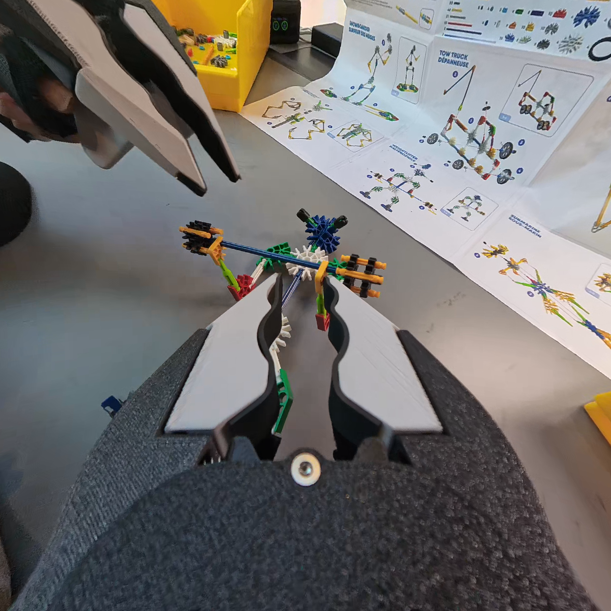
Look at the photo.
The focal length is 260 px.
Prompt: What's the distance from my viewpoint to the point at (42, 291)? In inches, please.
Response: 8.3

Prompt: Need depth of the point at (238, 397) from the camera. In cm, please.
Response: 7.1

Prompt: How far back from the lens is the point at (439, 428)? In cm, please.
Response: 6.4

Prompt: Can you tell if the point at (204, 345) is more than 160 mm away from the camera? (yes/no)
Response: No

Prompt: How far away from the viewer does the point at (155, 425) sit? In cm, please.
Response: 6.4

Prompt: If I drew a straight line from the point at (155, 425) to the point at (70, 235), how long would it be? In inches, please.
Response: 10.7

